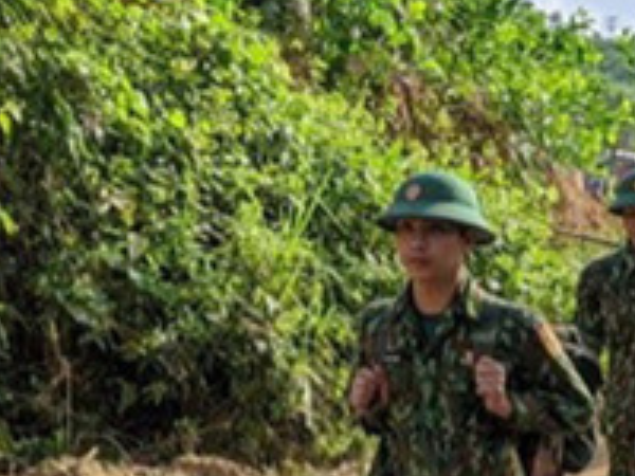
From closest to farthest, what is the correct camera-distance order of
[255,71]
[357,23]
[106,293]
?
[106,293] → [255,71] → [357,23]

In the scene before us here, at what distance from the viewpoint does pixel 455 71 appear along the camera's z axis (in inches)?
510

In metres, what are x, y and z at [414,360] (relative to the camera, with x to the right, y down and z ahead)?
(0.26, 0.32, 3.98)

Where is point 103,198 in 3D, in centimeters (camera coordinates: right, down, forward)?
(-110, -20, 804)

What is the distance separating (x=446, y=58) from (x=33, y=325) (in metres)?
6.03

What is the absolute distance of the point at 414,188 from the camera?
3.94m

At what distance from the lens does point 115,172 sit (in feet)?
26.9

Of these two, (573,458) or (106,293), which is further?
(106,293)

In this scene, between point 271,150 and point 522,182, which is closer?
point 271,150

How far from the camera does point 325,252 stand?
9189 millimetres

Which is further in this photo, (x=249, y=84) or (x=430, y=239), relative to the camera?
(x=249, y=84)

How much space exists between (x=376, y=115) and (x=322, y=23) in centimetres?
83

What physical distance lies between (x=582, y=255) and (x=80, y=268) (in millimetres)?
6651

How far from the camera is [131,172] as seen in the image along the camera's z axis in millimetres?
8246

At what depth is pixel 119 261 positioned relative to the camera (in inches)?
311

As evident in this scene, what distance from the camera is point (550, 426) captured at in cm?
391

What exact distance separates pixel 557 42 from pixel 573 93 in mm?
487

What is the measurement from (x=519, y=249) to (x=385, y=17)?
7.07 feet

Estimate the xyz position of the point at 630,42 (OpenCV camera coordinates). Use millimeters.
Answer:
(2980, -1865, 14261)

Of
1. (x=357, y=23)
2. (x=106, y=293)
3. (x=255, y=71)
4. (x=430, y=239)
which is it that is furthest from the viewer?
(x=357, y=23)

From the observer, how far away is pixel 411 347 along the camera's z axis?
157 inches

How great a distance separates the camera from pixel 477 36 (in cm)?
1317

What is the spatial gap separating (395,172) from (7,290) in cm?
297
